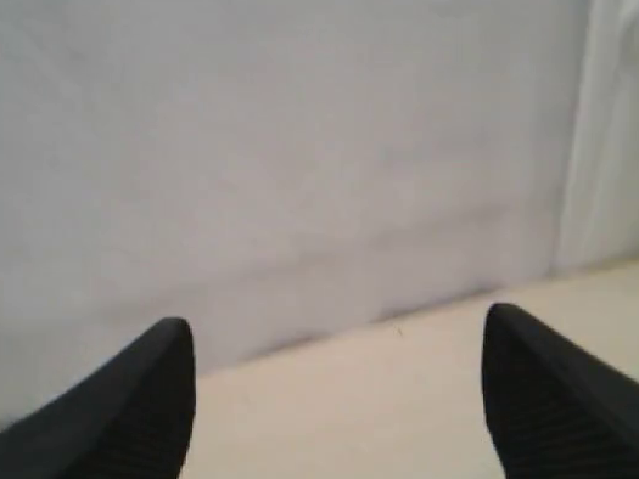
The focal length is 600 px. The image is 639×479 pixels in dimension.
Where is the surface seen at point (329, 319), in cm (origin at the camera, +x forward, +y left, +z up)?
(71.7, -1.2, -9.5)

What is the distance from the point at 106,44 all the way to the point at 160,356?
49.2 cm

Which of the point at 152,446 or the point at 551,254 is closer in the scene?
the point at 152,446

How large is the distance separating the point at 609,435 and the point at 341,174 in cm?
55.8

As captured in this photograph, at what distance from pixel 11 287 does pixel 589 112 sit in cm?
61.0

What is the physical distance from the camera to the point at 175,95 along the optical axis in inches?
21.76

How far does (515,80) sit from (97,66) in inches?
15.84

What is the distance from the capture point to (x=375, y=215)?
0.657 meters

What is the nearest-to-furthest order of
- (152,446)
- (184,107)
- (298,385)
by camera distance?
(152,446), (184,107), (298,385)

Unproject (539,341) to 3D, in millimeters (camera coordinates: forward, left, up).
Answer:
(99, -36, -16)

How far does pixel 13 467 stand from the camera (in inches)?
2.61

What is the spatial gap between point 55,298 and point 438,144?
426 millimetres

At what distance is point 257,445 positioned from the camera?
1.935 ft

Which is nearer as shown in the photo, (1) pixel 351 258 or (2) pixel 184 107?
(2) pixel 184 107

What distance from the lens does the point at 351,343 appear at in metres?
0.695

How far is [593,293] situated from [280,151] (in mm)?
394

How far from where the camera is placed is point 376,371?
25.53 inches

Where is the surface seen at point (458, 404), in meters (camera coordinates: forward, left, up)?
(0.590, -0.134, -0.159)

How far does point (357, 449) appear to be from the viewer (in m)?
0.565

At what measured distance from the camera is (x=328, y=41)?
54.6 centimetres

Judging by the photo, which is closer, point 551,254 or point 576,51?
point 576,51

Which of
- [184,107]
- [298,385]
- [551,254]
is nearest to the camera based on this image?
[184,107]

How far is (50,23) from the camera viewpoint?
50.5 cm
